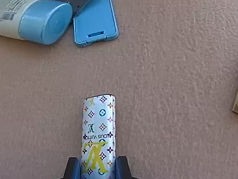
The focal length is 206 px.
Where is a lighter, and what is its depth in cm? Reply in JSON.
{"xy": [98, 155], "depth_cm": 11.4}
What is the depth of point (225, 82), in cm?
12.3
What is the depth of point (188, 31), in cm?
14.1
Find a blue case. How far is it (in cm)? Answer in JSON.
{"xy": [95, 11], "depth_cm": 16.2}
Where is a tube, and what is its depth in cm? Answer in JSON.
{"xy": [18, 19], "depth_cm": 15.2}
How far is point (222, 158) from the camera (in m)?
0.111
